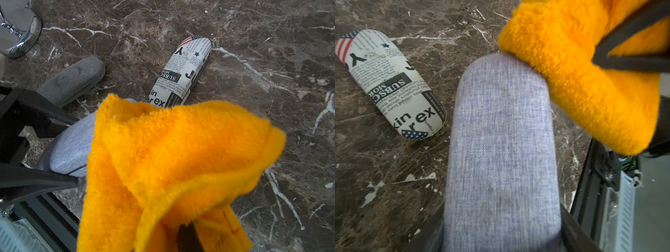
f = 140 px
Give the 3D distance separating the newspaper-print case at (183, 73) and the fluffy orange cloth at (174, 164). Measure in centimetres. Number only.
20.1
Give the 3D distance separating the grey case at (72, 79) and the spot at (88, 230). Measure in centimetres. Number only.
30.0
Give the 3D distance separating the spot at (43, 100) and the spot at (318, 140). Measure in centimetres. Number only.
37.8
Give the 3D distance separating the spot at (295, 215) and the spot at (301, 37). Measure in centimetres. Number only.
27.2
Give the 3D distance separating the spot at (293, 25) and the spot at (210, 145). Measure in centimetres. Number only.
33.3
